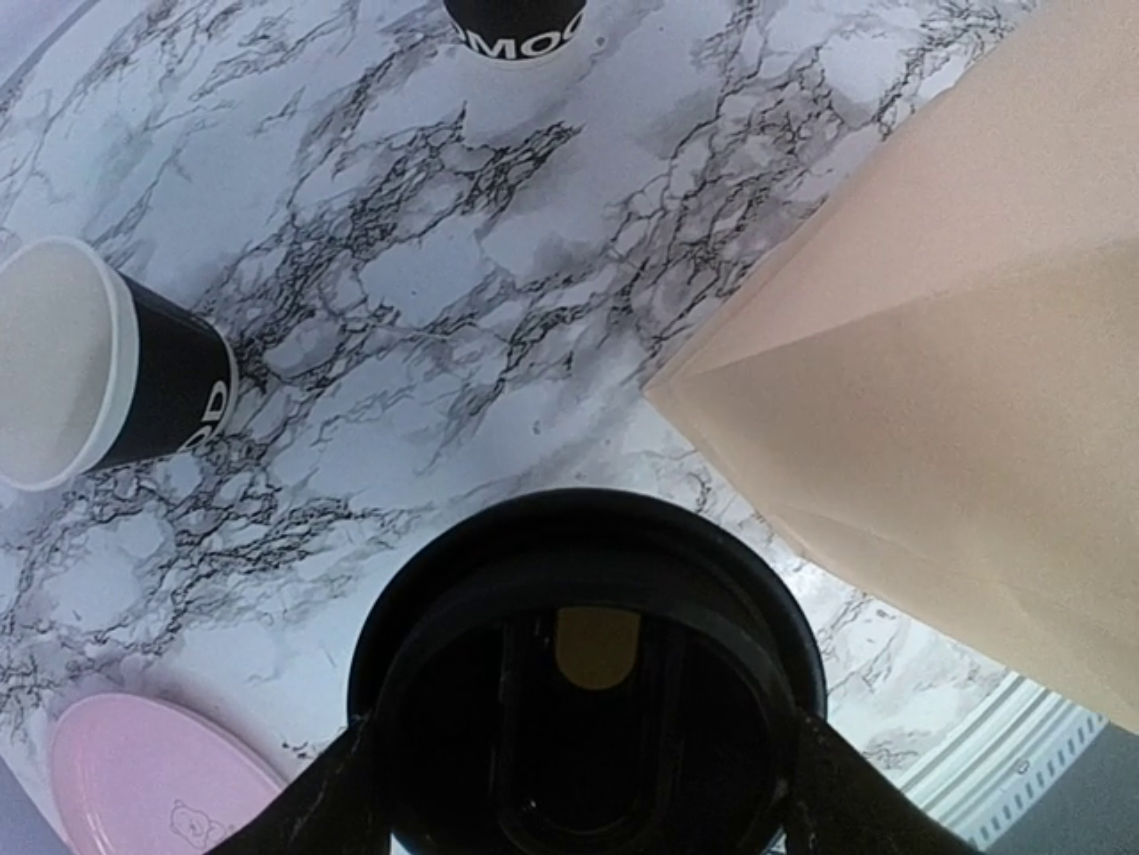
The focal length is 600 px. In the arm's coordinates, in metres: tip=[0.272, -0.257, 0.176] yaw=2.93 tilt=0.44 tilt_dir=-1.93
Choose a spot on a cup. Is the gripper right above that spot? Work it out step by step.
Cup: pixel (511, 31)
Spot straight below the gripper: (586, 753)
Offset right in the image ≈ -0.020 m
Offset up in the image ≈ 0.232 m
Image right, in the arm's axes = (cos(yaw), sin(yaw)) = (cos(2.93), sin(2.93)) = (-0.978, 0.210)
Image up, in the arm's axes = (-sin(yaw), cos(yaw)) = (-0.210, -0.978)
Move = offset right * image right + offset up * image up = -0.020 * (-0.978, 0.210) + 0.232 * (-0.210, -0.978) = (-0.029, -0.231) m
Target = tip + move = (0.272, -0.257) + (-0.029, -0.231) = (0.243, -0.488) m
Distance to move = sqrt((-0.029)^2 + (-0.231)^2) = 0.233 m
Lined up (within 0.02 m)? 0.233 >= 0.02, so no
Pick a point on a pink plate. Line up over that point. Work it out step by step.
Pink plate: pixel (148, 779)
Spot straight below the gripper: (586, 753)
Offset right in the image ≈ -0.242 m
Offset up in the image ≈ -0.137 m
Image right, in the arm's axes = (cos(yaw), sin(yaw)) = (cos(2.93), sin(2.93)) = (-0.978, 0.210)
Image up, in the arm's axes = (-sin(yaw), cos(yaw)) = (-0.210, -0.978)
Move = offset right * image right + offset up * image up = -0.242 * (-0.978, 0.210) + (-0.137) * (-0.210, -0.978) = (0.265, 0.083) m
Target = tip + move = (0.272, -0.257) + (0.265, 0.083) = (0.537, -0.174) m
Distance to move = sqrt(0.265^2 + 0.083^2) = 0.278 m
Lined up before the move (within 0.02 m)? 0.278 >= 0.02, so no
